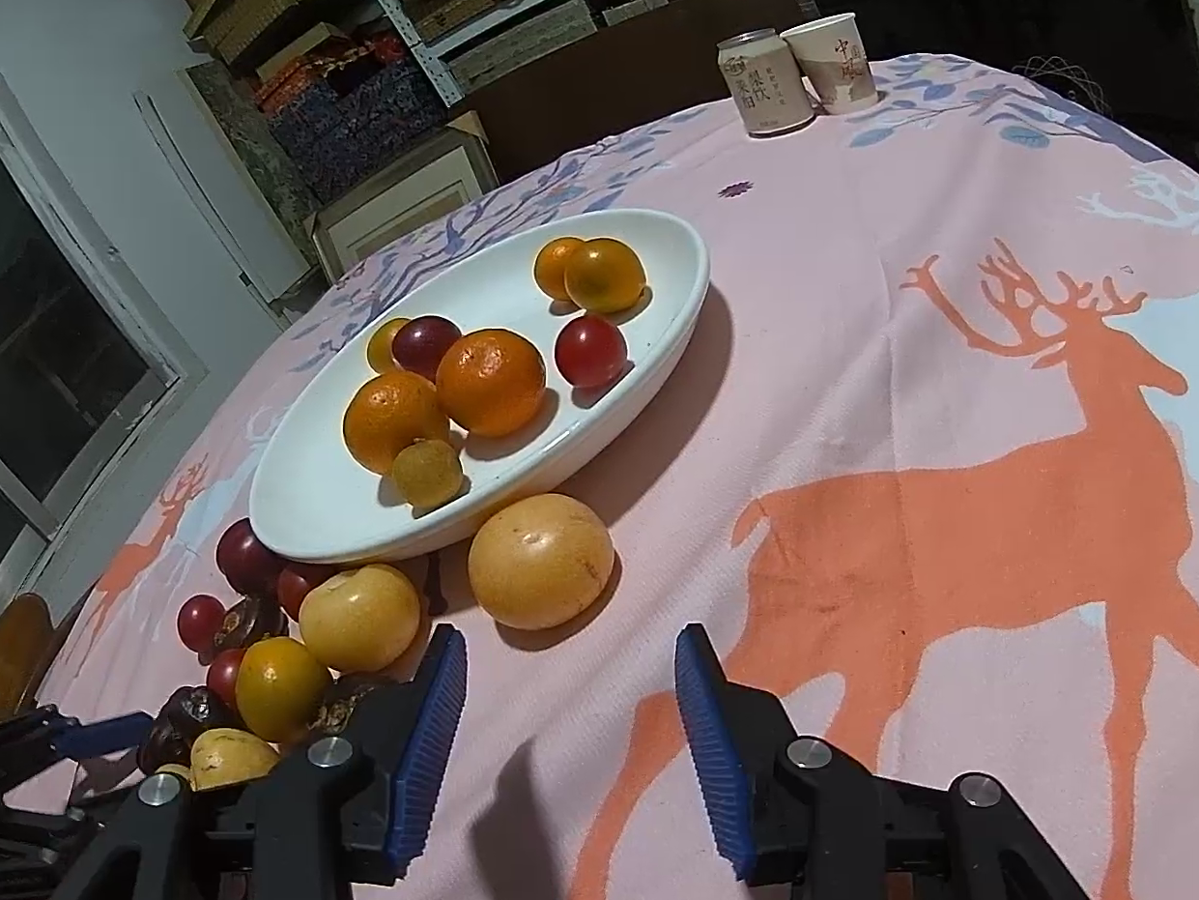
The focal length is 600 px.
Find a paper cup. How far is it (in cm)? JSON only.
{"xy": [833, 63], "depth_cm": 36.1}
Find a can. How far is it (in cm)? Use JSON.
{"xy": [765, 85], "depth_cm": 38.6}
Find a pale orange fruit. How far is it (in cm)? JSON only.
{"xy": [539, 560], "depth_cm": 16.4}
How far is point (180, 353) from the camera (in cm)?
129.4
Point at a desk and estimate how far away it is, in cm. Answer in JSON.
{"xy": [1005, 266], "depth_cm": 17.8}
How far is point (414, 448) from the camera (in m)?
0.23
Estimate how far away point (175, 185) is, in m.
1.21
